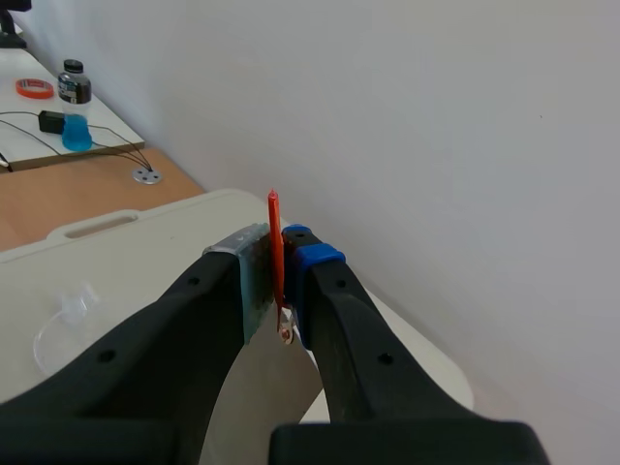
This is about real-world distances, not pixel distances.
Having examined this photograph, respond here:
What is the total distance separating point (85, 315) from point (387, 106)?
532 millimetres

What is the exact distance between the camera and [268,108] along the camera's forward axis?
80.4cm

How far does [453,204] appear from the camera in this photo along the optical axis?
62.9 cm

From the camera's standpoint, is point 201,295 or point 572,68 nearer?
point 201,295

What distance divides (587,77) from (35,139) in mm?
1155

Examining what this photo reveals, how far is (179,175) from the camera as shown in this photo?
41.15 inches

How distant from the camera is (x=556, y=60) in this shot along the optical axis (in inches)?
19.10

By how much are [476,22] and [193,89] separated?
665 millimetres

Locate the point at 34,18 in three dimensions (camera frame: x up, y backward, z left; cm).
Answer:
(74.2, -131.3, 98.8)

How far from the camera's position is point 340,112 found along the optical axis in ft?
2.305

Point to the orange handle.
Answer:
(276, 247)

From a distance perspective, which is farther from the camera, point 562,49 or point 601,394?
point 601,394

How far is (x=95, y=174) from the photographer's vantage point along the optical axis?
935mm

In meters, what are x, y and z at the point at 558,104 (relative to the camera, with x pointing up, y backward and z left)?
(0.168, -0.499, -0.323)

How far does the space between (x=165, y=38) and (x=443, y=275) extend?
85.9 centimetres

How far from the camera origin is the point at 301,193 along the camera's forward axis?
2.707 feet

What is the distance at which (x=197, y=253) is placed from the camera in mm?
564

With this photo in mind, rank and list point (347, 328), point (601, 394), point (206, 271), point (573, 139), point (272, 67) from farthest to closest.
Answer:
point (272, 67), point (601, 394), point (573, 139), point (206, 271), point (347, 328)
